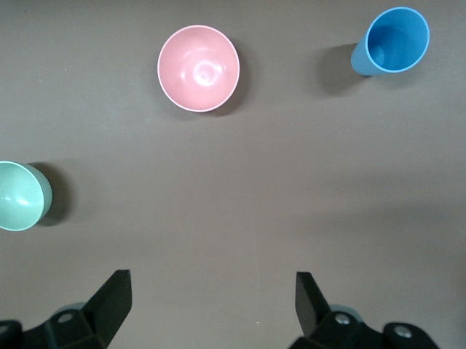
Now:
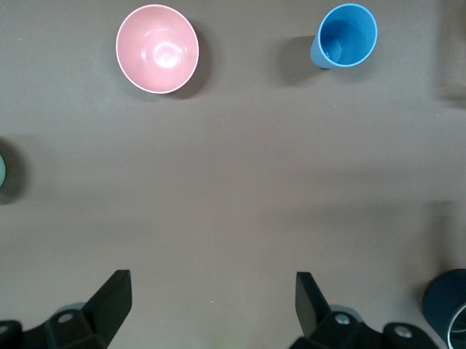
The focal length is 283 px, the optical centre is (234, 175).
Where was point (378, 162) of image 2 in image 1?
[430, 170]
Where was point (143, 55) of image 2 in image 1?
[182, 75]
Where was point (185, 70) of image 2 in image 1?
[224, 88]
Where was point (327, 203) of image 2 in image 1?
[376, 216]
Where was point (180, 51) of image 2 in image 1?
[219, 69]
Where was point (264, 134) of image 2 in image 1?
[307, 146]
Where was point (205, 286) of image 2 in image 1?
[250, 306]
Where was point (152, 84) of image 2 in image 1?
[192, 103]
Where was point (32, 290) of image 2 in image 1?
hidden
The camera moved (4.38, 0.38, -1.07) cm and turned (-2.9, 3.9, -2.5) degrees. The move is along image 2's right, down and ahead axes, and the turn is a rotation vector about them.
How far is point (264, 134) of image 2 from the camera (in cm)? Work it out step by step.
Match in image 1: (307, 146)
Lens distortion: small
Without the rotation = (307, 146) rotated by (2.9, -3.9, 2.5) degrees = (289, 135)
Parallax in x = 289 - 264 = 25 px
Pixels from centre = 289 - 234 = 55 px
Depth = (focal length * move right - pixels from centre * move ahead) / parallax = (283 * 4.38 - 55 * (-1.07)) / 25 = (1239.54 - (-58.85)) / 25 = 1298.39 / 25 = 51.9 cm
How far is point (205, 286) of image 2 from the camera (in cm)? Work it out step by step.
Match in image 1: (250, 306)
Lens distortion: small
Without the rotation = (250, 306) rotated by (2.9, -3.9, 2.5) degrees = (225, 289)
Parallax in x = 225 - 205 = 20 px
Pixels from centre = 225 - 234 = -9 px
Depth = (focal length * move right - pixels from centre * move ahead) / parallax = (283 * 4.38 - (-9) * (-1.07)) / 20 = (1239.54 - 9.63) / 20 = 1229.91 / 20 = 61.5 cm
